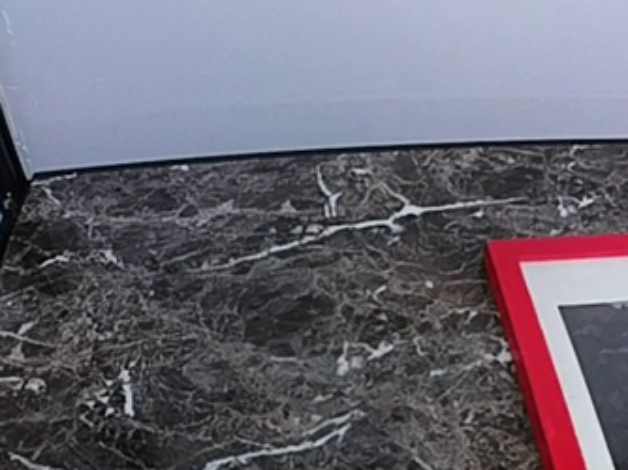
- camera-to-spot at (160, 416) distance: 40.5 cm
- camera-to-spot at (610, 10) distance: 54.4 cm
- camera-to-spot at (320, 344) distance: 44.4 cm
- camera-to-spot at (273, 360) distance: 43.6 cm
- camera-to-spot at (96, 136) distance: 61.0 cm
